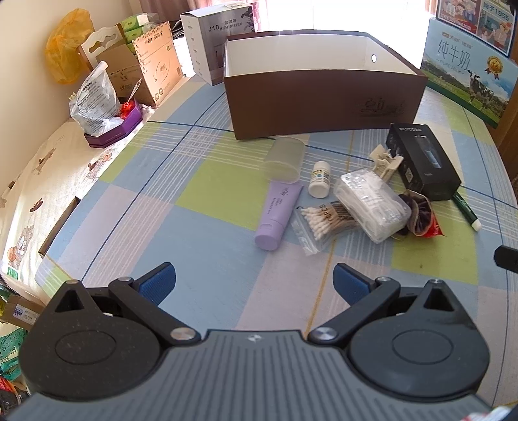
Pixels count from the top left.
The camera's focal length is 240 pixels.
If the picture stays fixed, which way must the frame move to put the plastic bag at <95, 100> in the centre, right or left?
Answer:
Left
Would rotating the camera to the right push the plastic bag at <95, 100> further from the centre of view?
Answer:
Yes
